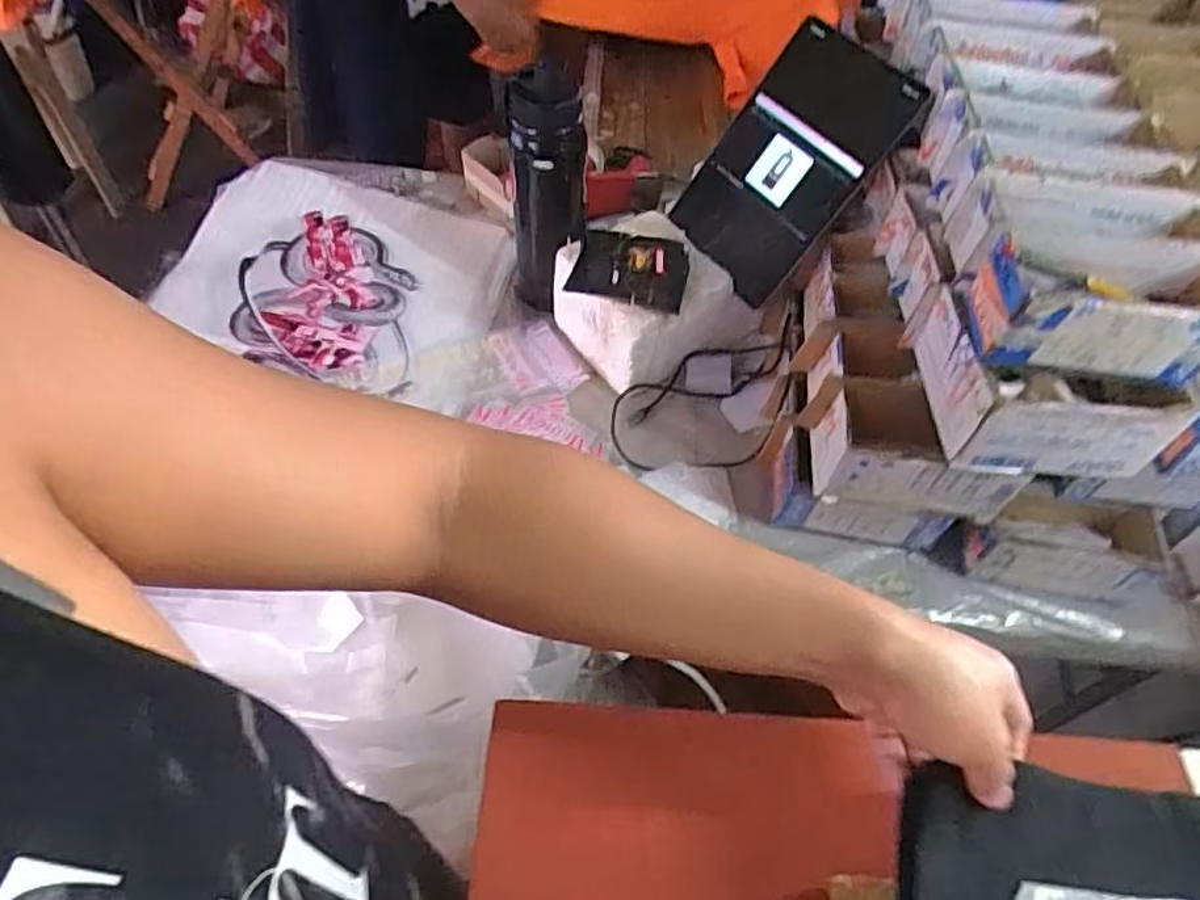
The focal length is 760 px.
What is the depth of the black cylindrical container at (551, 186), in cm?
81.2
